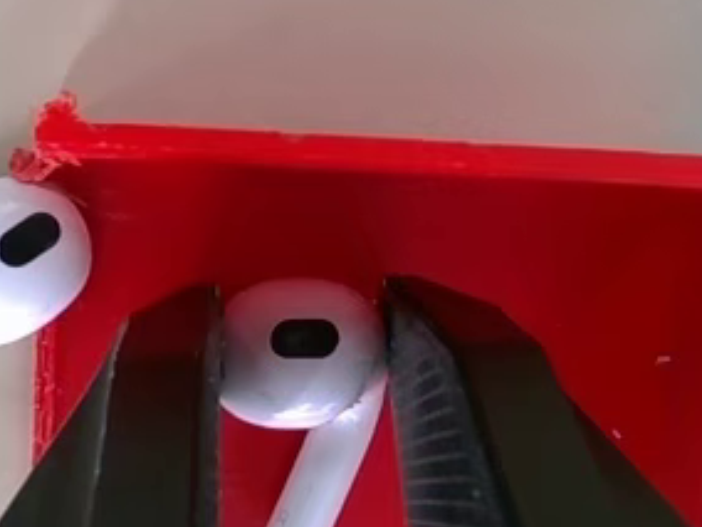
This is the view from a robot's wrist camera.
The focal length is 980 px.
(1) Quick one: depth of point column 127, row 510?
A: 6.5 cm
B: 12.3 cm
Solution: A: 6.5 cm
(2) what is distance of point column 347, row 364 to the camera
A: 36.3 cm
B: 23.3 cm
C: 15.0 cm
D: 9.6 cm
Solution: D: 9.6 cm
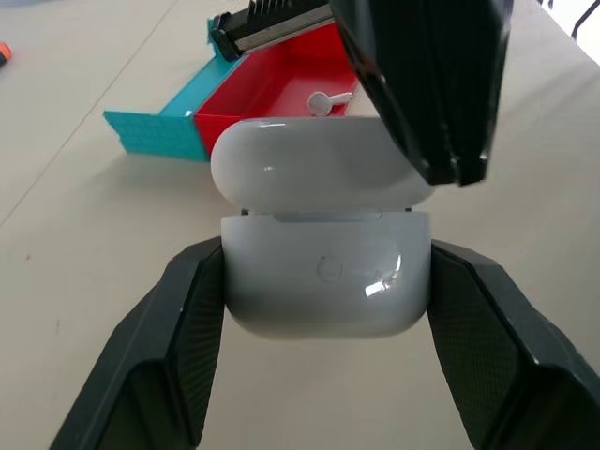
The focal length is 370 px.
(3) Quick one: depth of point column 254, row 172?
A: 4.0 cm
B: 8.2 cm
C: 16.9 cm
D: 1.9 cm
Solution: B: 8.2 cm
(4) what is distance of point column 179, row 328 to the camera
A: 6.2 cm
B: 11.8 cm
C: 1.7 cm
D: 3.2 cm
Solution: A: 6.2 cm
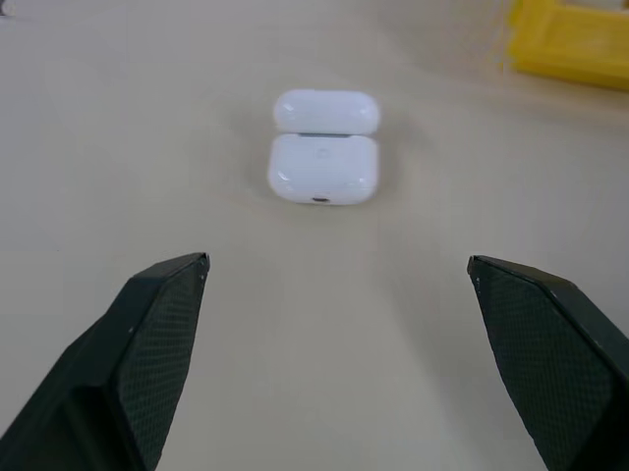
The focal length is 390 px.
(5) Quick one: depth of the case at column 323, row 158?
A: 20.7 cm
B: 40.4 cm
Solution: A: 20.7 cm
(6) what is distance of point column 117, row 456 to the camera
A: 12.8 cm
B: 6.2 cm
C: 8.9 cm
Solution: B: 6.2 cm
